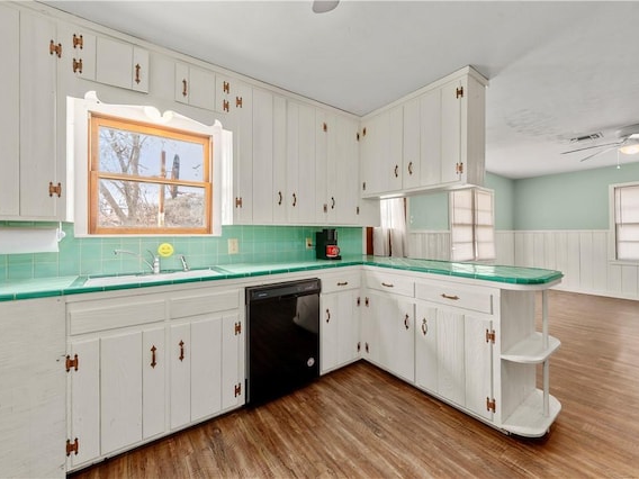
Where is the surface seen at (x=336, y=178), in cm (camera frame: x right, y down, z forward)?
(18, -65, 303)

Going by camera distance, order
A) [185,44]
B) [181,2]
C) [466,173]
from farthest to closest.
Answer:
[466,173], [185,44], [181,2]

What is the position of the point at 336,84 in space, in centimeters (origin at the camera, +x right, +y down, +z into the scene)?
(15, -137, 254)

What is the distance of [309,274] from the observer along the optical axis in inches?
94.1

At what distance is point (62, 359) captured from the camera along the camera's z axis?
1.41 meters

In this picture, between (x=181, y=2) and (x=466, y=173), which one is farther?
(x=466, y=173)

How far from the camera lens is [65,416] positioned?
4.65 feet

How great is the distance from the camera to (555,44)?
207 cm

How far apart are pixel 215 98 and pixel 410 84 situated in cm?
167

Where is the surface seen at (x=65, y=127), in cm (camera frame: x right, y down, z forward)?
(-153, -67, 165)

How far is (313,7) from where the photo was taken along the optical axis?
5.16ft

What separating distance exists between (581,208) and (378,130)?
589 cm

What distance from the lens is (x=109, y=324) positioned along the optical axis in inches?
60.1

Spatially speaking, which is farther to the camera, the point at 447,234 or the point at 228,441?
the point at 447,234

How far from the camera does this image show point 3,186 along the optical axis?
148 cm

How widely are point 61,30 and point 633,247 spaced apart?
8.67m

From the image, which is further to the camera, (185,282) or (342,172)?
(342,172)

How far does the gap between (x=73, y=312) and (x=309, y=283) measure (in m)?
1.52

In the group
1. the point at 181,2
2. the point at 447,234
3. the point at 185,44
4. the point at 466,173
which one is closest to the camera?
the point at 181,2

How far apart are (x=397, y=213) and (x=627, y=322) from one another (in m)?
3.52

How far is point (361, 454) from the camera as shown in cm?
166

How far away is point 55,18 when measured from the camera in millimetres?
1608

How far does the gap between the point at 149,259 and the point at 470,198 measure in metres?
5.84
